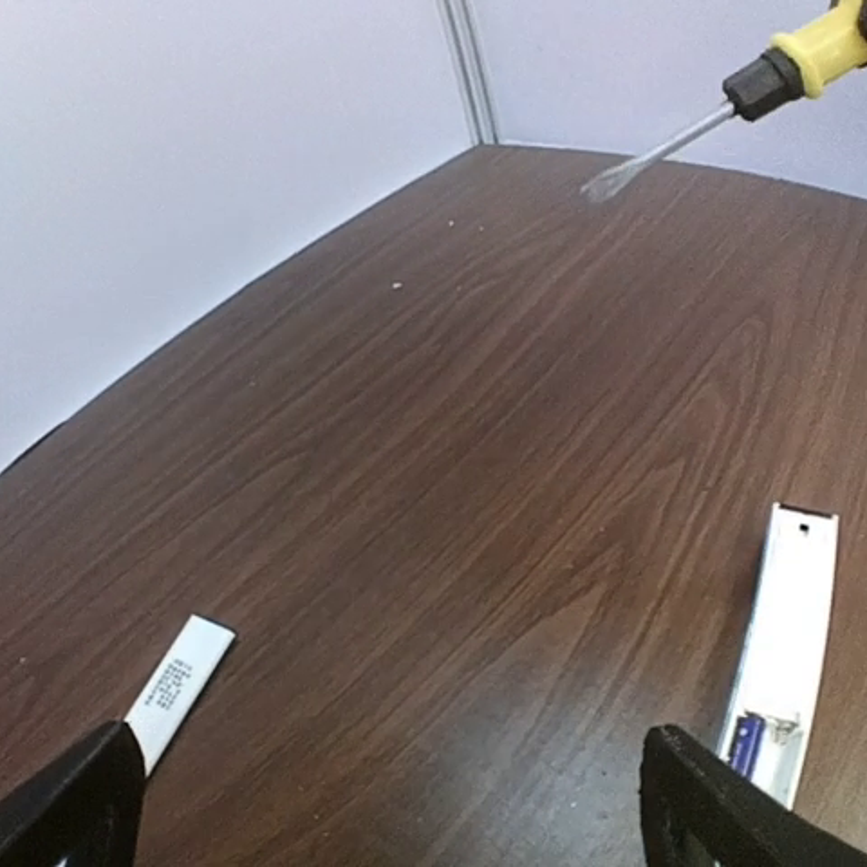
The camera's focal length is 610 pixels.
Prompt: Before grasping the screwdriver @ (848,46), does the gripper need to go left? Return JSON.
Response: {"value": false}

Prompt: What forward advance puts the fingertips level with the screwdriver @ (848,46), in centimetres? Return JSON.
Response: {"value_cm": 6.6}

